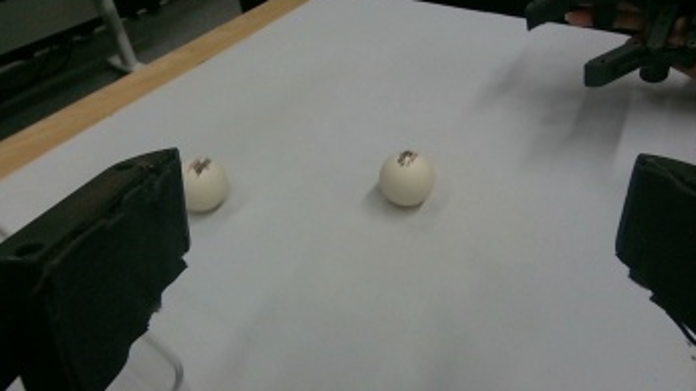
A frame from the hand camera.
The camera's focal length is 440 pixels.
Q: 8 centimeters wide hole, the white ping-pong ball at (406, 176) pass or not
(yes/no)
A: Yes.
